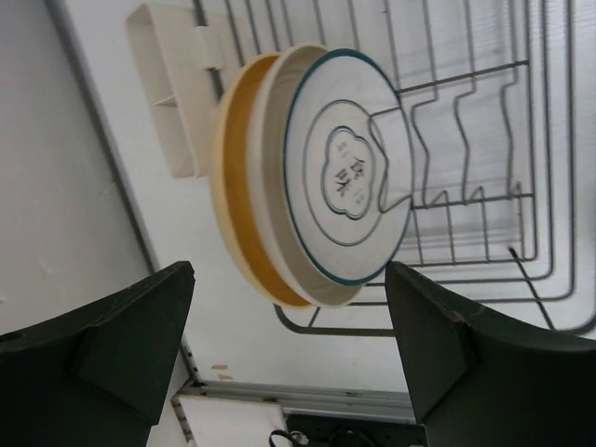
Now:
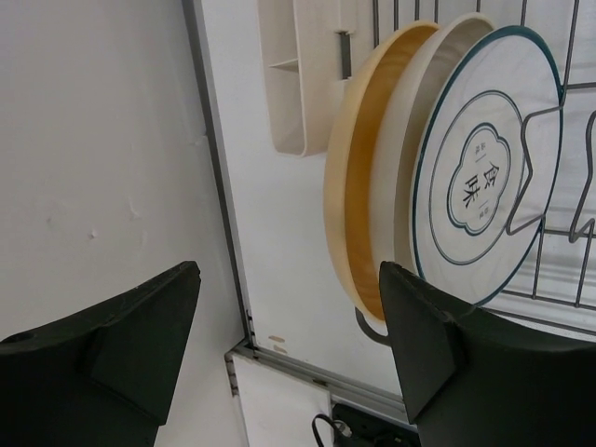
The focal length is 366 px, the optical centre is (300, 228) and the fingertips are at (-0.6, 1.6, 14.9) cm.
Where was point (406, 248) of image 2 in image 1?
[291, 234]
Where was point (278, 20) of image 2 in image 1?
[154, 64]
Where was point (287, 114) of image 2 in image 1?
[177, 144]
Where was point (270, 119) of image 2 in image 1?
[163, 151]
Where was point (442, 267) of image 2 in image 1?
[334, 250]
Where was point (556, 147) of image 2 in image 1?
[406, 140]
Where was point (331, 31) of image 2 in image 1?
[200, 69]
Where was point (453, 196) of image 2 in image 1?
[328, 188]
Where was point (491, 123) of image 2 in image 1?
[346, 126]
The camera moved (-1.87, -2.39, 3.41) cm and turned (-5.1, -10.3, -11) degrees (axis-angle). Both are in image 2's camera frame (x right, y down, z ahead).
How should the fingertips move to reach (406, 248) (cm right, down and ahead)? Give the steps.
Same point in image 1: (291, 234)
Lens distortion: small
Without the rotation = (291, 234) rotated by (5.1, 10.3, 11) degrees = (359, 206)
Shift in x = 359 − 406 = -47 px
Pixels from centre = 359 − 300 = 59 px
Depth = (focal length × move right − pixels from centre × move ahead) / shift = (366 × (-1.87) − 59 × 3.41) / (-47) = (-684.42 − 201.19) / (-47) = -885.61 / (-47) = 18.8 cm
Right of the camera = (x − centre x) × depth / focal length = (406 − 300) × 18.8 / 366 = 5.4 cm
Down from the camera = (y − centre y) × depth / focal length = (248 − 228) × 18.8 / 366 = 1.0 cm
Offset = (right, down, depth) − fingertips = (5.4, 1.0, 18.8) − (-0.6, 1.6, 14.9) = (6.0, -0.6, 3.9) cm
If I closed now, would that point be between the fingertips? no
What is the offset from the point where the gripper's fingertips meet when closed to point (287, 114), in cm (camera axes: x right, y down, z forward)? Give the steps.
Same point in image 1: (177, 144)
Lens distortion: small
Without the rotation = (177, 144) rotated by (5.1, 10.3, 11) degrees = (265, 97)
Shift in x = 265 − 287 = -22 px
Pixels from centre = 265 − 300 = -35 px
Depth = (focal length × move right − pixels from centre × move ahead) / shift = (366 × (-1.87) − (-35) × 3.41) / (-22) = (-684.42 − (-119.35)) / (-22) = -565.07 / (-22) = 25.7 cm
Right of the camera = (x − centre x) × depth / focal length = (287 − 300) × 25.7 / 366 = -0.9 cm
Down from the camera = (y − centre y) × depth / focal length = (114 − 228) × 25.7 / 366 = -8.0 cm
Offset = (right, down, depth) − fingertips = (-0.9, -8.0, 25.7) − (-0.6, 1.6, 14.9) = (-0.3, -9.6, 10.8) cm
If I closed now, would that point be between the fingertips? no
